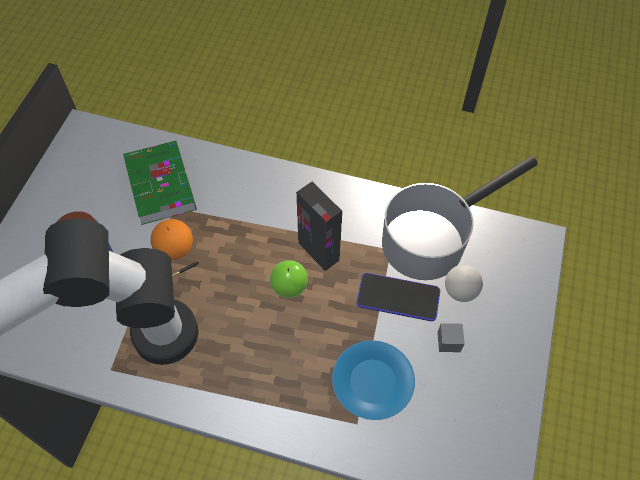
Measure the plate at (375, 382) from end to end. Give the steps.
True span ≈ 14.6 cm
Edge pixels: (344, 351), (402, 409)
Apparent span = √((402 − 344)² + (409 − 351)²) = 82 px
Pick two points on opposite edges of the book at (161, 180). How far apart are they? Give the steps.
True span ≈ 11.5 cm
Edge pixels: (132, 189), (186, 174)
Apparent span = √((186 − 132)² + (189 − 174)²) = 56 px
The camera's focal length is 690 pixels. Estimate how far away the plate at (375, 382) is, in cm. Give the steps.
Distance = focal length × true span / apparent span = 690 × 14.6 / 82 = 122.9 cm
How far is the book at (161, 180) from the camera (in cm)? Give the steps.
Distance = focal length × true span / apparent span = 690 × 11.5 / 56 = 141.7 cm
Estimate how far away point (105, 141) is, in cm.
154.0
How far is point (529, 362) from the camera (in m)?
1.280
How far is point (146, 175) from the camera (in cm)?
145.6
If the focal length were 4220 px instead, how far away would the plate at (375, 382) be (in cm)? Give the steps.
Distance = focal length × true span / apparent span = 4220 × 14.6 / 82 = 751.4 cm
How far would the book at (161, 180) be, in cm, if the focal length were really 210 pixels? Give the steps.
Distance = focal length × true span / apparent span = 210 × 11.5 / 56 = 43.1 cm
